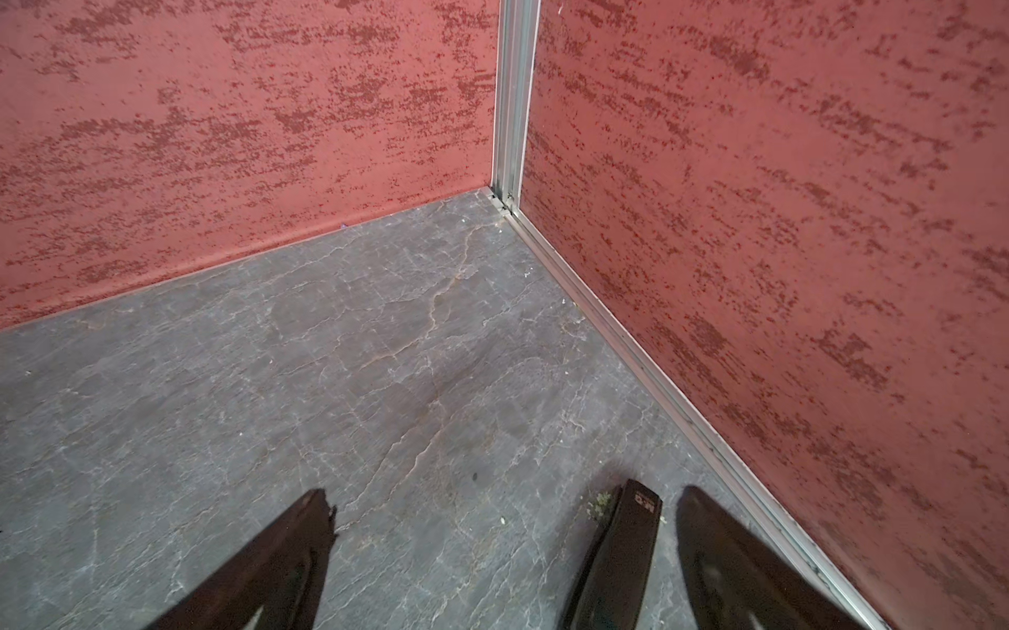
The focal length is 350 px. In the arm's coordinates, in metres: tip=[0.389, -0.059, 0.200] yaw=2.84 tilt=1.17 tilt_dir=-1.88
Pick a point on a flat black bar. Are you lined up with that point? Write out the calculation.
Flat black bar: pixel (621, 557)
Going straight down, the gripper lands at: (495, 583)
Gap right in the image: about 0.077 m
Gap up in the image: about 0.010 m
Image right, in the arm's axes = (cos(yaw), sin(yaw)) = (cos(2.84), sin(2.84)) = (-0.955, 0.297)
Image up, in the arm's axes = (-sin(yaw), cos(yaw)) = (-0.297, -0.955)
Move = gap right * image right + gap up * image up = 0.077 * (-0.955, 0.297) + 0.010 * (-0.297, -0.955) = (-0.077, 0.013) m
New position = tip + move = (0.389, -0.059) + (-0.077, 0.013) = (0.312, -0.046) m
Distance to move = sqrt((-0.077)^2 + 0.013^2) = 0.078 m
Lined up (within 0.02 m)? 0.078 >= 0.02, so no
